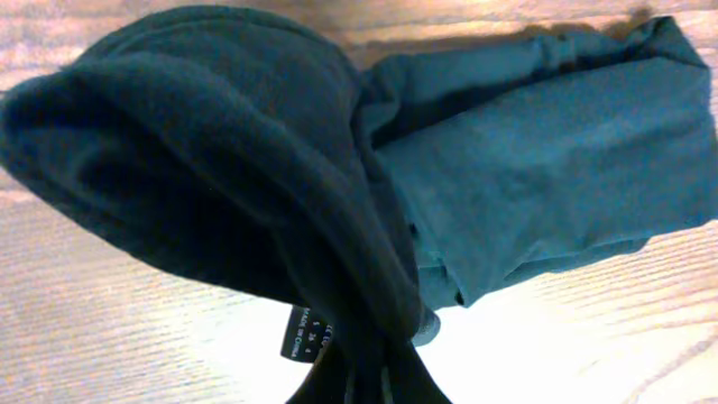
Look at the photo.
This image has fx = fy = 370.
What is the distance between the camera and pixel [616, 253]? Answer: Pixel [616, 253] lies at roughly 8.4 in from the camera.
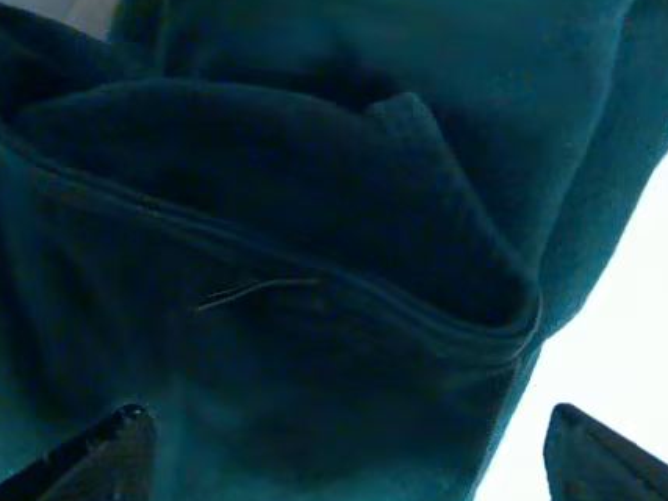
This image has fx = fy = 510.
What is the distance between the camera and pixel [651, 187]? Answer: Pixel [651, 187] lies at roughly 4.5 in from the camera.
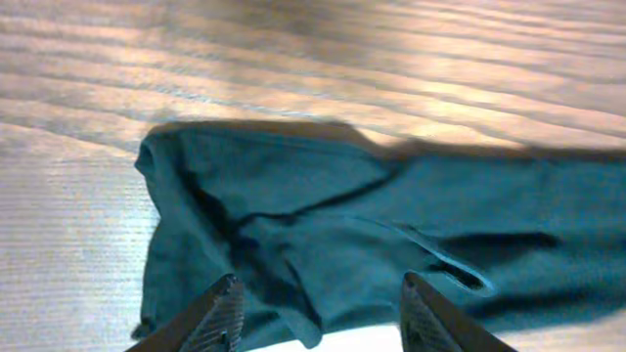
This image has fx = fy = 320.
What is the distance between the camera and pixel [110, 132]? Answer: Pixel [110, 132] lies at roughly 6.9 in from the camera.
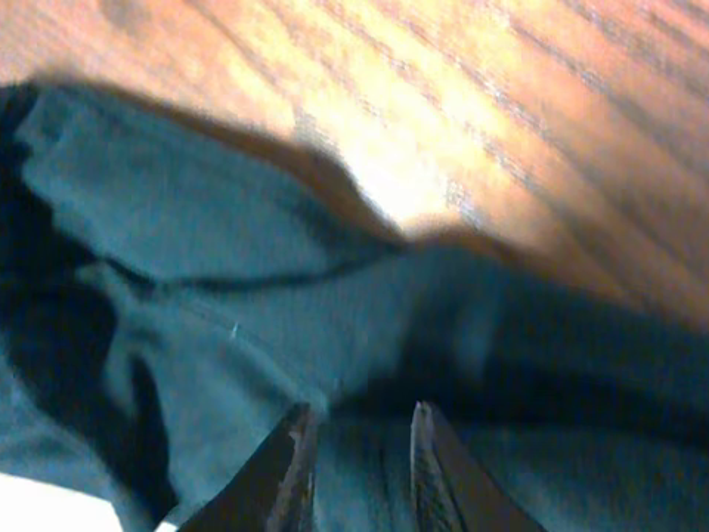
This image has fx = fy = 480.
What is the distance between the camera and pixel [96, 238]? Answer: Pixel [96, 238] lies at roughly 6.0 in from the camera.
